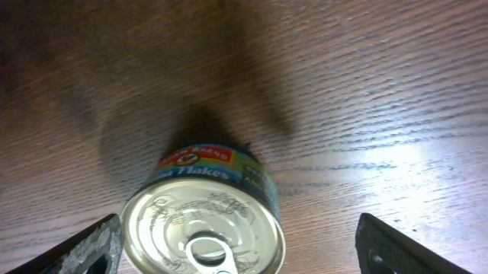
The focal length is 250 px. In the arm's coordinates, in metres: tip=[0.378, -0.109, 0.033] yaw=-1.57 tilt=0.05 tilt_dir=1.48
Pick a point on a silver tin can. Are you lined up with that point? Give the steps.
Silver tin can: pixel (209, 195)
Where the gripper would land: (242, 211)
Offset right in the image ≈ -0.014 m
Offset up in the image ≈ 0.008 m
Image right, in the arm's axes = (cos(yaw), sin(yaw)) = (cos(-1.57), sin(-1.57)) = (0.001, -1.000)
Image up, in the arm's axes = (-sin(yaw), cos(yaw)) = (1.000, 0.001)
Move = offset right × image right + offset up × image up = -0.014 × (0.001, -1.000) + 0.008 × (1.000, 0.001) = (0.008, 0.014) m
New position = tip + move = (0.378, -0.109) + (0.008, 0.014) = (0.386, -0.095) m
Distance to move = √(0.008² + 0.014²) = 0.016 m
Lined up (within 0.02 m)? 0.016 < 0.02, so yes
